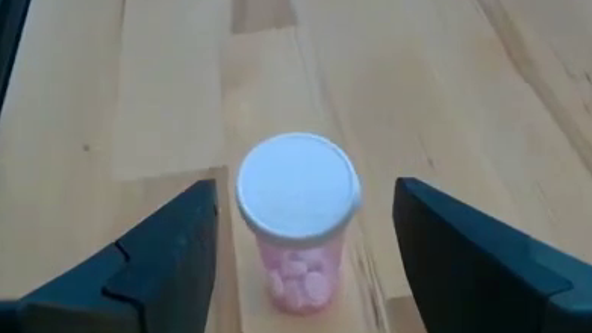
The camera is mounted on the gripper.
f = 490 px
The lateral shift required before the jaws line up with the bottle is 0.4 centimetres left.
